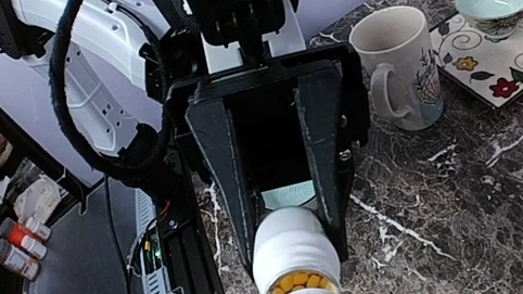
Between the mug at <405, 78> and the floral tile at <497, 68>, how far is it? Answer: about 16.5 centimetres
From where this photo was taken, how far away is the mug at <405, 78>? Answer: about 39.8 centimetres
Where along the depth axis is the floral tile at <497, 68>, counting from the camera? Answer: about 46.0 centimetres
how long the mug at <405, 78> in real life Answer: about 15.6 centimetres
